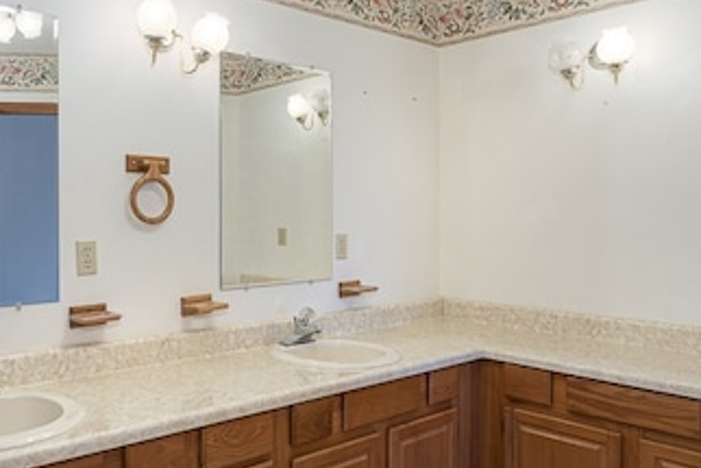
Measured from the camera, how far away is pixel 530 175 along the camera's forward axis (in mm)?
3197

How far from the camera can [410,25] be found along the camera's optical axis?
10.8 ft

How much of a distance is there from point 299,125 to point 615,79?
4.22ft

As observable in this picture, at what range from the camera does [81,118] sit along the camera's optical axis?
1.98 m

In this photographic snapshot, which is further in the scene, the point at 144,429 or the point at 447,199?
the point at 447,199

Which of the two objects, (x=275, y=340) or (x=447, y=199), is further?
(x=447, y=199)

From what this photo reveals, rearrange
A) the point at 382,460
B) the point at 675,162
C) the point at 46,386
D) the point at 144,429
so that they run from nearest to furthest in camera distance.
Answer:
the point at 144,429
the point at 46,386
the point at 382,460
the point at 675,162

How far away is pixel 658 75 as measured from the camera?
9.35 feet

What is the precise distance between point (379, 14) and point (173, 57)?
1.20 m

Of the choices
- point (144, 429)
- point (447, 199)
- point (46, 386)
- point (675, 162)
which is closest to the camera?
point (144, 429)

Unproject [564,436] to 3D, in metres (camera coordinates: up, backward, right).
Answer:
(-0.74, -2.59, 0.75)

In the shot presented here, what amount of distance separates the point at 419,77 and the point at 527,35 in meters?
0.50

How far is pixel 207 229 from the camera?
7.77ft

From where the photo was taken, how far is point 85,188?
6.52ft

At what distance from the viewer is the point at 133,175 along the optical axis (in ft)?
6.96

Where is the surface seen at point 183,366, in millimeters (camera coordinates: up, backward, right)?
(-455, -2181, -572)

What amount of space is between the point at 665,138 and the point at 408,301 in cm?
123

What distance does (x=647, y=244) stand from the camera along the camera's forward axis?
288 centimetres

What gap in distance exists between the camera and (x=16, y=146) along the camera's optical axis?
1816mm

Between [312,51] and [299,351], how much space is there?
4.08ft

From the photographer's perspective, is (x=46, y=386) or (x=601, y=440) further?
(x=601, y=440)

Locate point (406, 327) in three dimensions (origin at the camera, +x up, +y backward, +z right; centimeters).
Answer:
(-44, -321, 24)

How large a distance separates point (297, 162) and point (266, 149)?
0.59 ft
